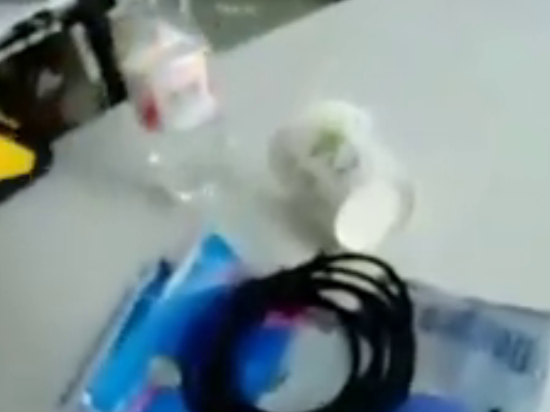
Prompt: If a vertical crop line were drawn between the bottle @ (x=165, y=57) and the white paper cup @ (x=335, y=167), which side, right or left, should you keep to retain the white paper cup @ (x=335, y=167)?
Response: Right

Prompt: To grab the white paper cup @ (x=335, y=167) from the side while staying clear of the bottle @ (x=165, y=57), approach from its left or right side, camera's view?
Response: Right

